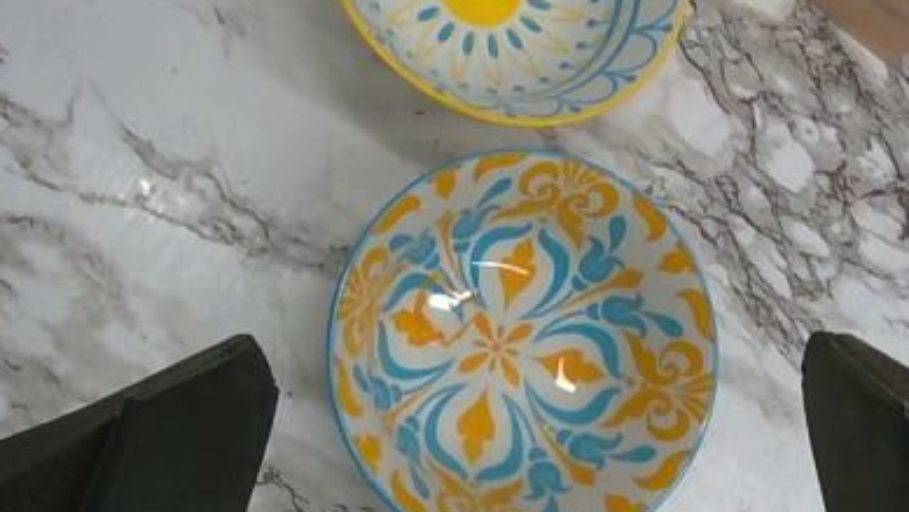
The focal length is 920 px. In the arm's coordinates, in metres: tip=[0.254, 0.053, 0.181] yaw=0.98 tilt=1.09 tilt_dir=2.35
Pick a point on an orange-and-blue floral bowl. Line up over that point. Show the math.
Orange-and-blue floral bowl: pixel (522, 351)
Where the gripper would land: (385, 377)
Offset right in the picture ~ 0.049 m
Offset up in the picture ~ 0.010 m
Picture right, in the arm's axes = (cos(yaw), sin(yaw)) = (cos(0.98), sin(0.98)) = (0.557, 0.830)
Picture up, in the arm's axes = (-sin(yaw), cos(yaw)) = (-0.830, 0.557)
Move = offset right * picture right + offset up * picture up = 0.049 * (0.557, 0.830) + 0.010 * (-0.830, 0.557) = (0.019, 0.046) m
Goal = tip + move = (0.254, 0.053) + (0.019, 0.046) = (0.273, 0.099) m
Distance to move = sqrt(0.019**2 + 0.046**2) = 0.050 m
Lined up before the move (within 0.02 m)? 0.050 >= 0.02, so no
